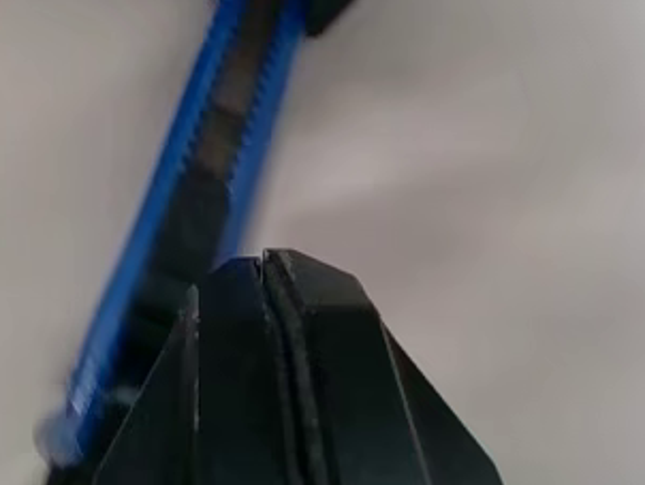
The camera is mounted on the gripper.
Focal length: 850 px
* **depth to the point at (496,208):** 12.9 centimetres
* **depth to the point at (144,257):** 10.2 centimetres
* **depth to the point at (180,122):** 11.7 centimetres
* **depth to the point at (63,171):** 12.1 centimetres
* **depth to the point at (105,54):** 13.0 centimetres
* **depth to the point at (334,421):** 6.5 centimetres
